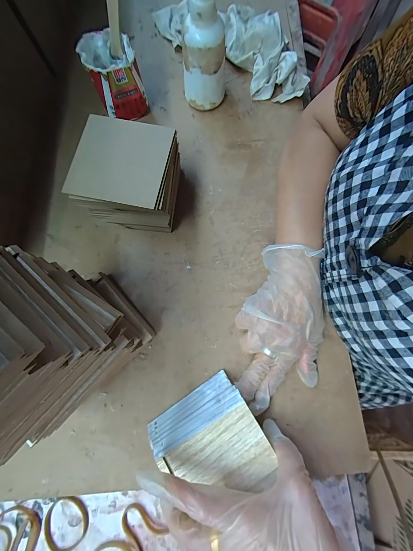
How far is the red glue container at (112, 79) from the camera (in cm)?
32.3
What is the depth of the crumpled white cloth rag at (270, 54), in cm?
35.0
